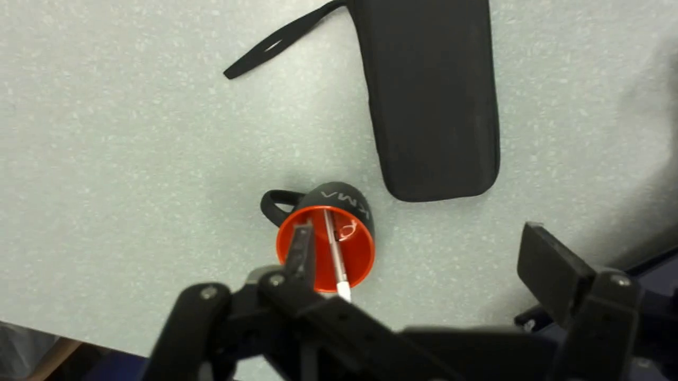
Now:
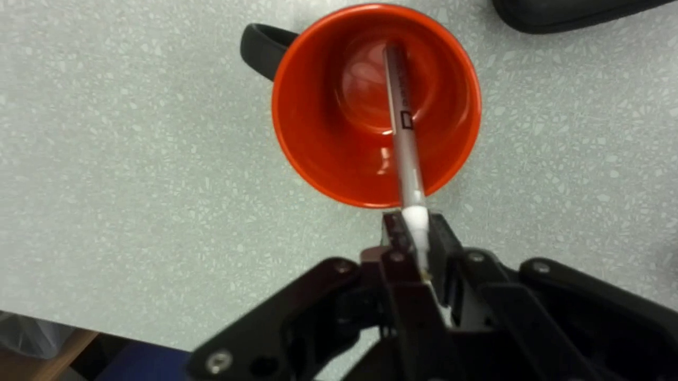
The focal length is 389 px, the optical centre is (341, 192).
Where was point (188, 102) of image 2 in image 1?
[214, 205]
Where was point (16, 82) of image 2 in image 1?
[100, 181]
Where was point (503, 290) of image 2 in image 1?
on the gripper
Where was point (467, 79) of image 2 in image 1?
[364, 232]
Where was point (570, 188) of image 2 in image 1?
[435, 273]
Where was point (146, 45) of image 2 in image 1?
[193, 172]
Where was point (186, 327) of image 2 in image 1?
hidden
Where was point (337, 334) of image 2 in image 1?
on the gripper
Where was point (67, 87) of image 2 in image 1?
[135, 188]
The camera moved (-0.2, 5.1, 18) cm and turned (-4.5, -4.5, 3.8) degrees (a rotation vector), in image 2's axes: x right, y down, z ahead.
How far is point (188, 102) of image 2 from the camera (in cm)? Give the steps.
Same point in image 1: (214, 205)
Lens distortion: small
Without the rotation = (214, 205) rotated by (4.5, 4.5, -3.8) degrees = (247, 182)
Disparity in y = 182 - 102 = 80 px
Pixels from centre = 182 - 192 = -10 px
Depth = (focal length · move down - pixels from centre · move ahead) / disparity = (389 · 5.1 - (-10) · 18) / 80 = (1983.9 - (-180)) / 80 = 2163.9 / 80 = 27.0 cm
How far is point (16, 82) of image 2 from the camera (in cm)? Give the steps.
Same point in image 1: (100, 181)
Lens distortion: small
Without the rotation = (100, 181) rotated by (4.5, 4.5, -3.8) degrees = (138, 166)
Disparity in x = 138 - 16 = 122 px
Pixels from centre = 138 - 341 = -203 px
Depth = (focal length · move right - pixels from centre · move ahead) / disparity = (389 · (-0.2) - (-203) · 18) / 122 = (-77.8 - (-3654)) / 122 = 3576.2 / 122 = 29.3 cm
